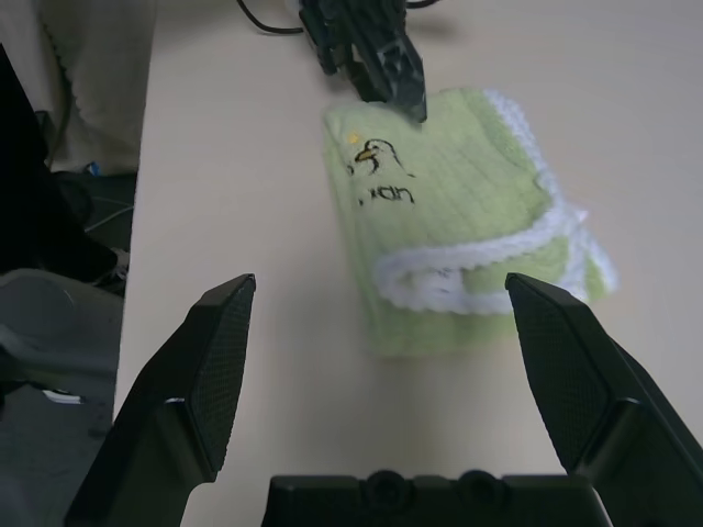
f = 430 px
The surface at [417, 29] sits 0.356 metres from the camera.
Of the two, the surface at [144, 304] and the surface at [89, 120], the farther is the surface at [89, 120].
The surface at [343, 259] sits 0.240 metres from the camera.
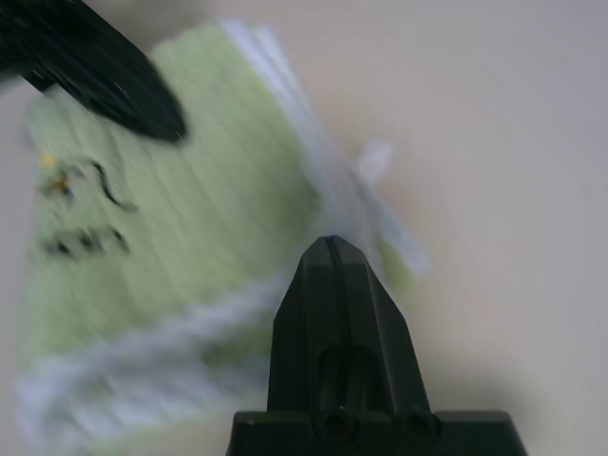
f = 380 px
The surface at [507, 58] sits 0.186 metres from the camera.
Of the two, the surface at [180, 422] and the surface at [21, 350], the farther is the surface at [21, 350].
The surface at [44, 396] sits 0.128 metres from the camera.
